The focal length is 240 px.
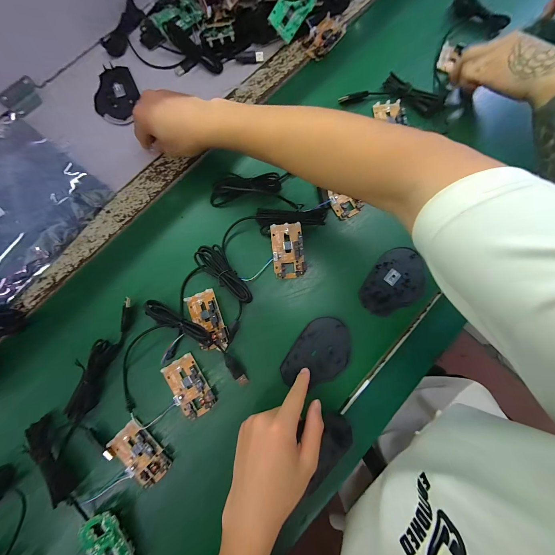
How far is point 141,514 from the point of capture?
0.32 metres

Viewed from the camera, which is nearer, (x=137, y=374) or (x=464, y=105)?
(x=137, y=374)

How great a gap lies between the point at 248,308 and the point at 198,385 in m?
0.12

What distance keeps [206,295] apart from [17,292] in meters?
0.27

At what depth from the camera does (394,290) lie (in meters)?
0.34

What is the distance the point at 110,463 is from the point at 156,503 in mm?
87

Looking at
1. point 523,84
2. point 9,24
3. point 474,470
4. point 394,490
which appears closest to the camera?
point 474,470

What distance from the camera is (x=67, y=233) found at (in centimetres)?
34.5

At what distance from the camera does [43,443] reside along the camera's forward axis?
1.003ft

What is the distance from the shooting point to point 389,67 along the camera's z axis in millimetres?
416

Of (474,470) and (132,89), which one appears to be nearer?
(474,470)

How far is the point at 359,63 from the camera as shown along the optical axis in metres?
0.42

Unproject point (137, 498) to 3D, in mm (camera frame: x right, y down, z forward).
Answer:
(-188, 298, 319)

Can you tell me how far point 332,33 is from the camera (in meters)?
0.41

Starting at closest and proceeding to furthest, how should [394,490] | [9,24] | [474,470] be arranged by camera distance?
[474,470] < [394,490] < [9,24]

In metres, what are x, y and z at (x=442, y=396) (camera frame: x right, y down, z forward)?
(0.298, 0.215, 0.428)

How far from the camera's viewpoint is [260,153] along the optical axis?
26.4cm

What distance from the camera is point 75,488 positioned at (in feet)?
1.00

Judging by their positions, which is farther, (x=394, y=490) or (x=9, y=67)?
(x=9, y=67)

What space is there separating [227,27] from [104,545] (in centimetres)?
73.6

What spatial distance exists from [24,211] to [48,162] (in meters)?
0.10

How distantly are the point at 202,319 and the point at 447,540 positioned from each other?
33.2 centimetres

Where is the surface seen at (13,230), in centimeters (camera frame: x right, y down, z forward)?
(-35.2, -6.3, 31.6)
